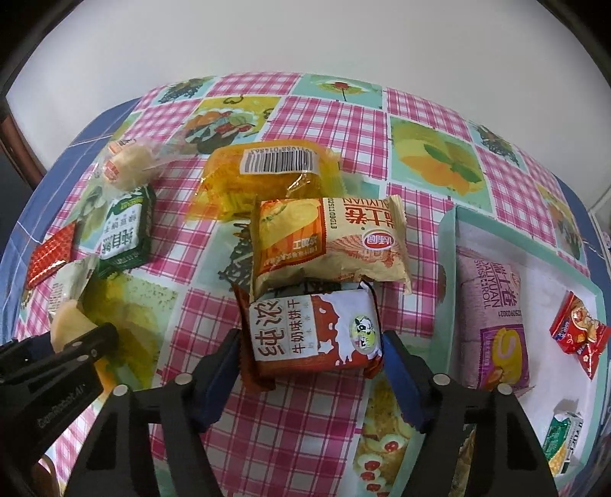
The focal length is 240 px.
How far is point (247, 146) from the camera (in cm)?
13.9
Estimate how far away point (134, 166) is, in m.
0.15
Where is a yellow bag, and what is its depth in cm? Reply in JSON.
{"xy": [267, 176], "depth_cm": 13.2}
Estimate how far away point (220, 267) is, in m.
0.15
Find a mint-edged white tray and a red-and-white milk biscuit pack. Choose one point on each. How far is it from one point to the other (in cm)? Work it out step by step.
Mint-edged white tray: pixel (453, 245), depth: about 12.7 cm
Red-and-white milk biscuit pack: pixel (313, 338), depth: about 10.7 cm
Gap across the image: about 9.9 cm
Depth gap = 12.7 - 10.7 = 2.0 cm
Straight-line distance = sqrt(gap across the image^2 + depth gap^2) = sqrt(9.9^2 + 2.0^2) = 10.1 cm
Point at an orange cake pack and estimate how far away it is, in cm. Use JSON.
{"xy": [328, 245], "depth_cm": 11.4}
